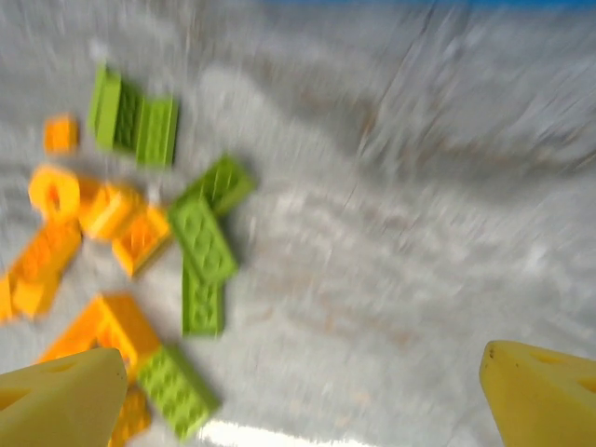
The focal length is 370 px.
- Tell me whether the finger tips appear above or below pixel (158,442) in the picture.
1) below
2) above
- 2
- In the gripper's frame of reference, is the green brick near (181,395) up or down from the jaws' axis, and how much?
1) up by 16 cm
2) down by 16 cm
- 2
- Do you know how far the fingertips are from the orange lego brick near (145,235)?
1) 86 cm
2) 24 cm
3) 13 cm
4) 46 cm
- 2
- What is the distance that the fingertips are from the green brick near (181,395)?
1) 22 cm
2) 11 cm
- 1
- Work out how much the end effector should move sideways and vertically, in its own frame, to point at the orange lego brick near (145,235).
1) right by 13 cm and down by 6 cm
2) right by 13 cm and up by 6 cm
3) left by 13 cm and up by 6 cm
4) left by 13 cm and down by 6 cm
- 4
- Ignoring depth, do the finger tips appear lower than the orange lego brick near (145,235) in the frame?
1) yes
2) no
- 1
